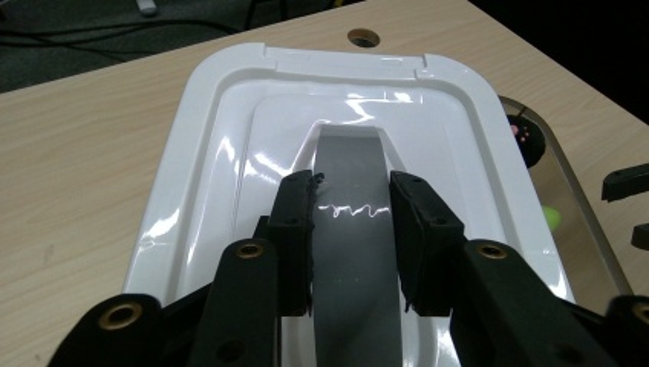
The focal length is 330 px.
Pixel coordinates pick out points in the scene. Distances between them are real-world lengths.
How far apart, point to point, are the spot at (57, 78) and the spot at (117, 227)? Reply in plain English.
The distance from the spot at (57, 78) to the spot at (117, 227) is 133.1cm.
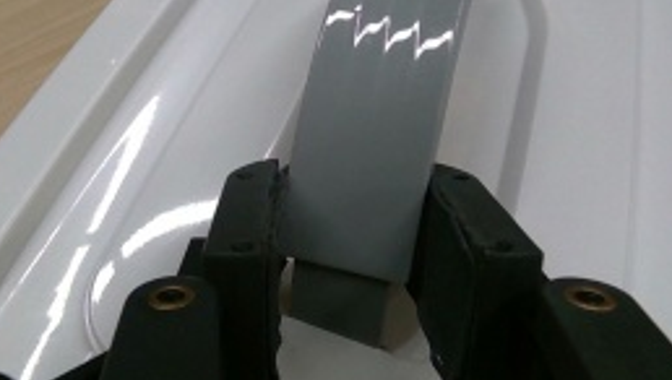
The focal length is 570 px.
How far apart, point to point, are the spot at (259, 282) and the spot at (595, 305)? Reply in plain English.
The distance from the spot at (259, 282) to the spot at (595, 305) is 4.3cm.
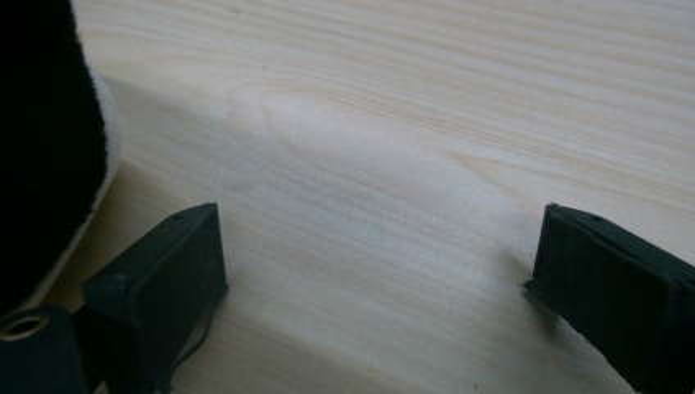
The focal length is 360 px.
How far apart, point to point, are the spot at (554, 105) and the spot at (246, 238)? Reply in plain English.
The distance from the spot at (554, 105) to the spot at (246, 238) is 11.8cm.
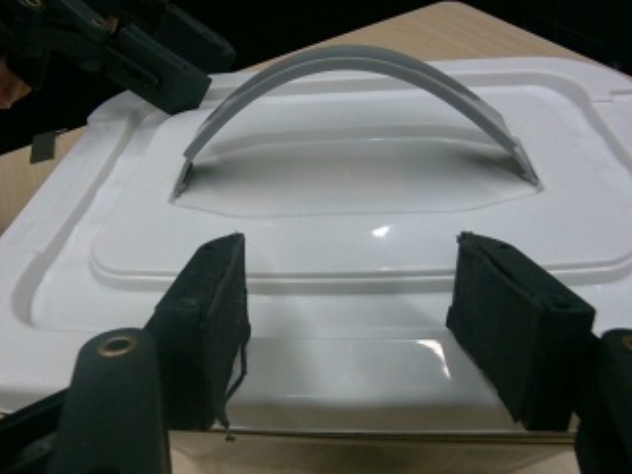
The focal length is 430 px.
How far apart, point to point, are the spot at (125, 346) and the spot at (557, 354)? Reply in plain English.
The distance from the spot at (125, 346) to the spot at (557, 354) is 6.8cm.
